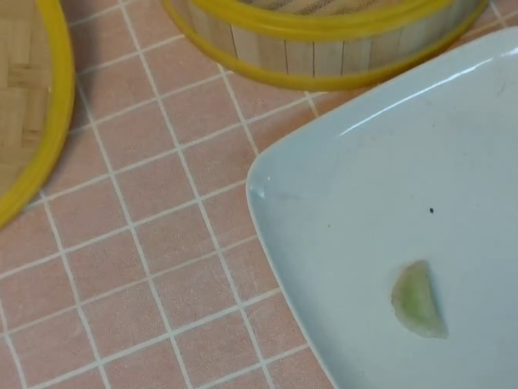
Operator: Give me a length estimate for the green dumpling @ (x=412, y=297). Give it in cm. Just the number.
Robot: 4.4
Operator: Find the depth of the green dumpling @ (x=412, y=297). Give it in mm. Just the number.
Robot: 427
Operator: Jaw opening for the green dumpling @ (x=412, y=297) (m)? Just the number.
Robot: 0.025
